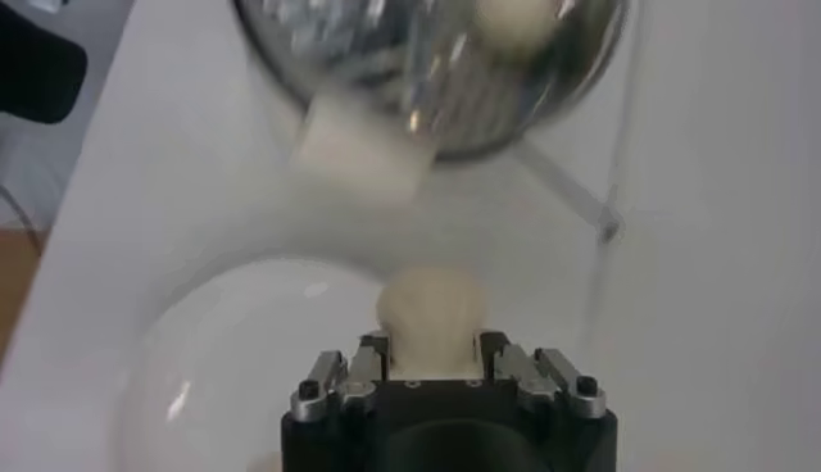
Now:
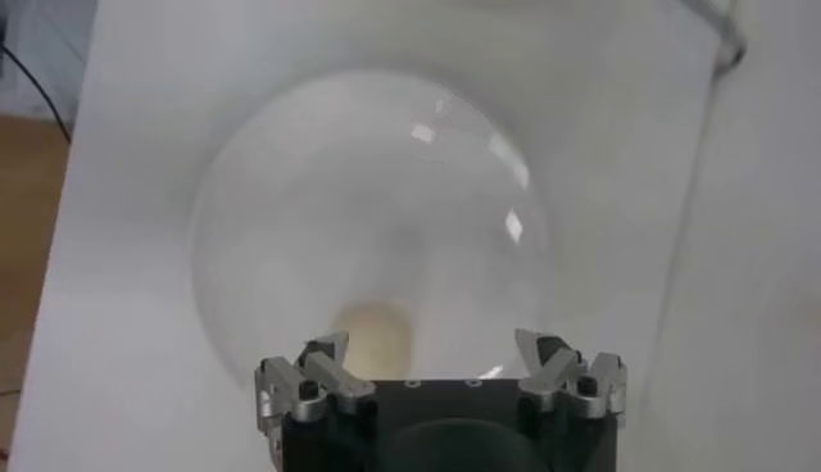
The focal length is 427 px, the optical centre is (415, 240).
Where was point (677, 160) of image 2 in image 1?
[568, 319]
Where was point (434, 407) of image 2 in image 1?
on the gripper
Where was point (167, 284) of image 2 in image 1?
[83, 446]
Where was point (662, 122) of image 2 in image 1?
[552, 286]
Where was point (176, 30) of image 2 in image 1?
[123, 225]
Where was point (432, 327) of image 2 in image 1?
out of view
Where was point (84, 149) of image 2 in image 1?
[24, 326]
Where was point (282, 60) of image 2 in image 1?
[212, 247]
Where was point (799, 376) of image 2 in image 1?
out of view
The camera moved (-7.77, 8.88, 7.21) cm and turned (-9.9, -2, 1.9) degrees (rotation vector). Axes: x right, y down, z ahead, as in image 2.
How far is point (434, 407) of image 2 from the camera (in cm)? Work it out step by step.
Match in image 1: it moves with the camera, so can't triangulate
Depth by eye ≈ 15.2 cm
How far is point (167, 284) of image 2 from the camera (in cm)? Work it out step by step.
Match in image 1: (83, 446)
Lens distortion: small
Without the rotation = (83, 446) rotated by (9.9, 2, -1.9) degrees = (132, 367)
Shift in y = 367 - 284 = 83 px
Pixels from centre = 367 - 240 = 127 px
Depth = (focal length × move down - pixels from centre × move ahead) / shift = (427 × 8.88 - 127 × 7.21) / 83 = (3791.76 - 915.67) / 83 = 2876.09 / 83 = 34.7 cm
